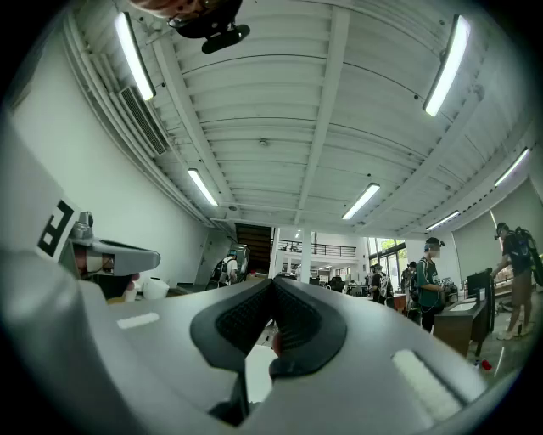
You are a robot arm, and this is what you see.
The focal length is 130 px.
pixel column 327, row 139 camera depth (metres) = 1.45
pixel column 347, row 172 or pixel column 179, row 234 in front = pixel column 347, row 172
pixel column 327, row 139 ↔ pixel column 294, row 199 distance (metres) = 1.47
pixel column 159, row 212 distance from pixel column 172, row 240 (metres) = 0.85
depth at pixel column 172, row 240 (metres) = 2.86
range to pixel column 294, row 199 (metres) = 2.76
